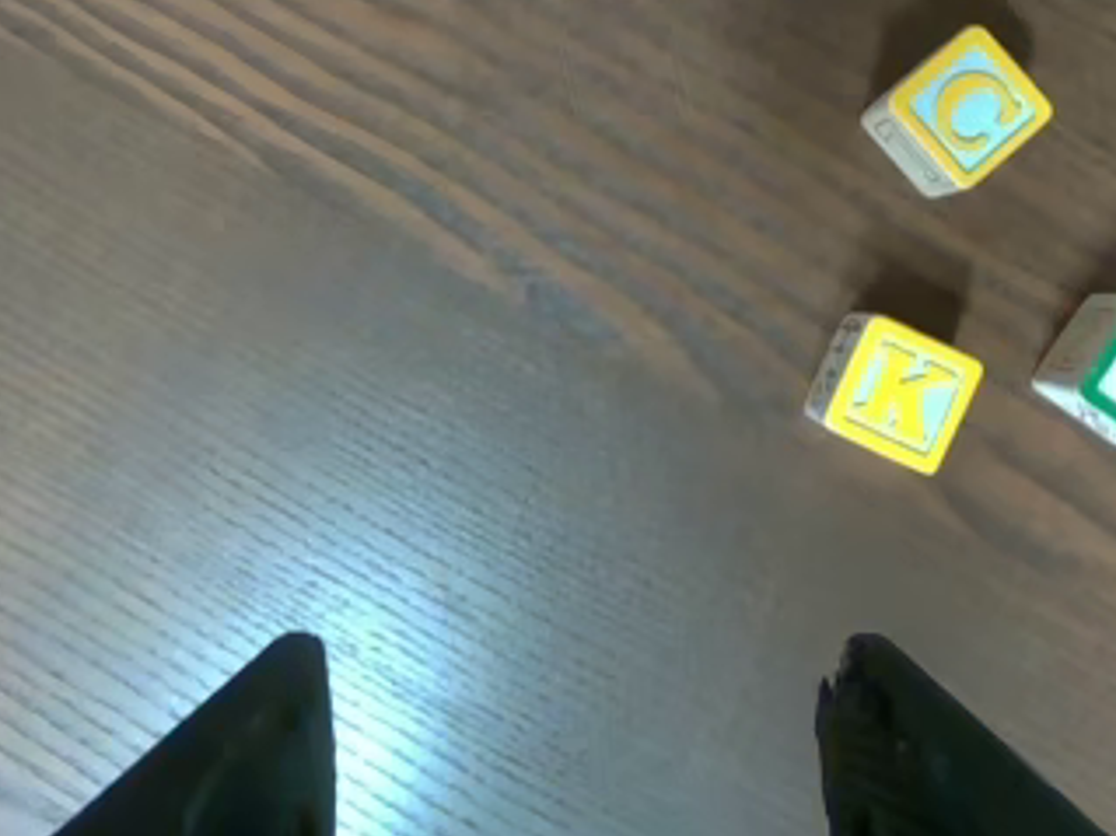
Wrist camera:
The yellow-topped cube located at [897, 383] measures 0.03 m across.
